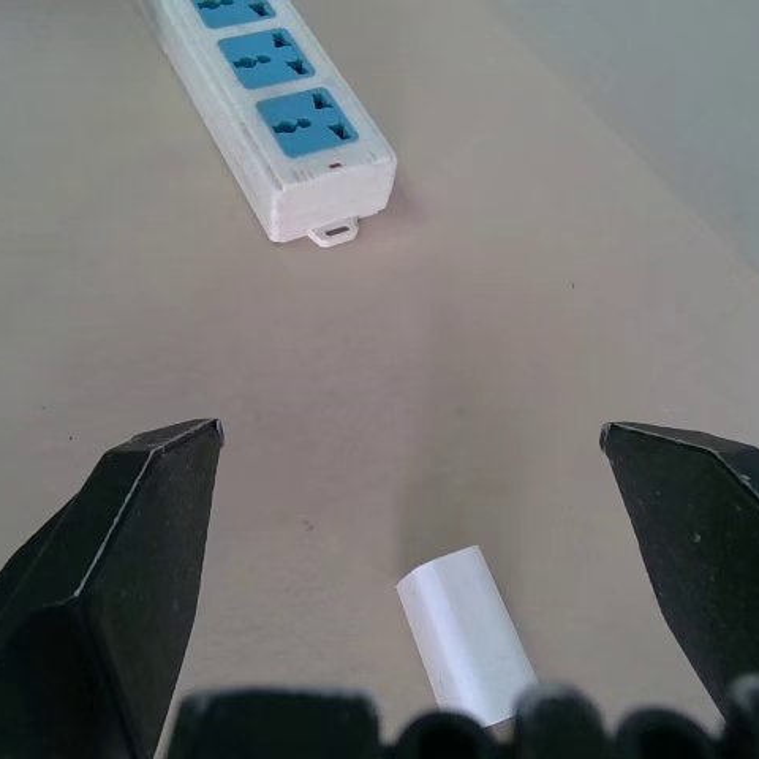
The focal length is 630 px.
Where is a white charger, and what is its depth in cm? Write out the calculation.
Location: (465, 638)
Endpoints: (424, 667), (514, 627)
Size in the image = sqrt((514 - 424)^2 + (667 - 627)^2) = 98 px
True size ≈ 2.9 cm
Depth = focal length * true size / size in the image = 630 * 2.9 / 98 = 18.6 cm
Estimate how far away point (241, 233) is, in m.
0.262
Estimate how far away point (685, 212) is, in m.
0.318
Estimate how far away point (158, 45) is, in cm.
30.3
